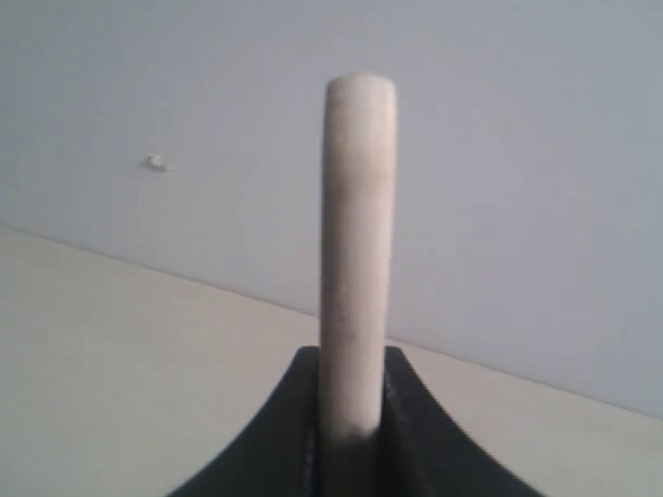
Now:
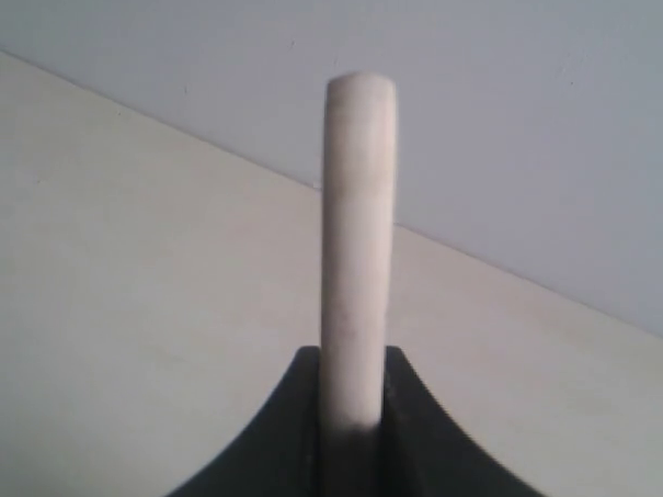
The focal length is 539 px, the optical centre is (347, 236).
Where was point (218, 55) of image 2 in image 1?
[271, 224]
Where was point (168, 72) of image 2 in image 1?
[226, 244]
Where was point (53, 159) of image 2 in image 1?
[130, 329]
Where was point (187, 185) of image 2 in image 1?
[248, 339]
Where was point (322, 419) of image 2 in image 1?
on the gripper
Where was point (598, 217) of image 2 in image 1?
[628, 322]
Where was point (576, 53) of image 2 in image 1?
[575, 185]
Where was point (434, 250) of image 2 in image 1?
[481, 374]
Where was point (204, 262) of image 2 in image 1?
hidden
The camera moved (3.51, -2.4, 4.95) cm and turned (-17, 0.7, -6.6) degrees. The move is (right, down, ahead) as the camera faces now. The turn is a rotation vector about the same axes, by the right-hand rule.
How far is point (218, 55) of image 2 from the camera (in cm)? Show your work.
Same point in image 1: (271, 224)
Lens distortion: small
Without the rotation = (271, 224) rotated by (17, -0.7, 6.6) degrees = (271, 48)
Disparity in x = 271 - 218 = 53 px
Pixels from centre = 271 - 347 = -76 px
Depth = (focal length × move right - pixels from centre × move ahead) / disparity = (539 × 3.51 - (-76) × 4.95) / 53 = (1891.89 - (-376.2)) / 53 = 2268.09 / 53 = 42.8 cm
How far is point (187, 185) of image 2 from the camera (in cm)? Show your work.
Same point in image 1: (248, 339)
Lens distortion: small
Without the rotation = (248, 339) rotated by (17, -0.7, 6.6) degrees = (240, 166)
Disparity in x = 240 - 187 = 53 px
Pixels from centre = 240 - 347 = -107 px
Depth = (focal length × move right - pixels from centre × move ahead) / disparity = (539 × 3.51 - (-107) × 4.95) / 53 = (1891.89 - (-529.65)) / 53 = 2421.54 / 53 = 45.7 cm
